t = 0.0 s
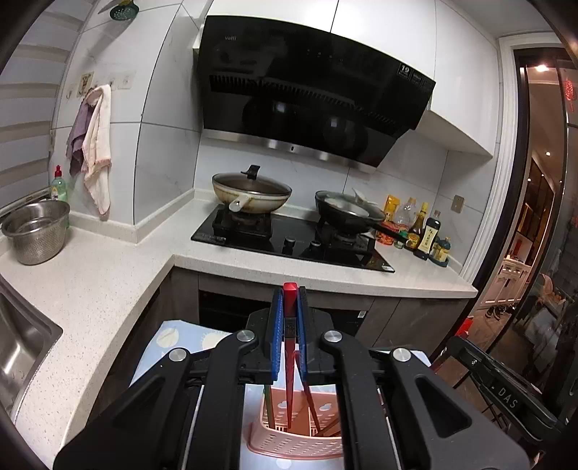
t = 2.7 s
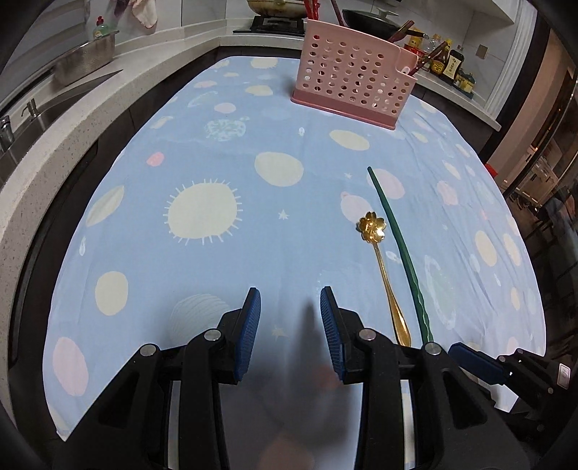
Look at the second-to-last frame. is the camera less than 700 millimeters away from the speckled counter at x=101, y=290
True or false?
True

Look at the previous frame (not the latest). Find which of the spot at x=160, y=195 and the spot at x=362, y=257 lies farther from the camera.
The spot at x=362, y=257

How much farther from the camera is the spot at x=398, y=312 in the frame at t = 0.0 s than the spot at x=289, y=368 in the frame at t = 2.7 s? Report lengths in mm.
640 millimeters

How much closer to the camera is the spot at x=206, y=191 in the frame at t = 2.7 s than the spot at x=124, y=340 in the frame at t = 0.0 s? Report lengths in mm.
119 millimeters

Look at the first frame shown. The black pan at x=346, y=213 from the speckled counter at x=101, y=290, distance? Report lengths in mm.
808 millimeters

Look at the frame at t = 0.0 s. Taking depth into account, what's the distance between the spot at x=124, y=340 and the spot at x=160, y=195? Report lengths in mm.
552 millimeters

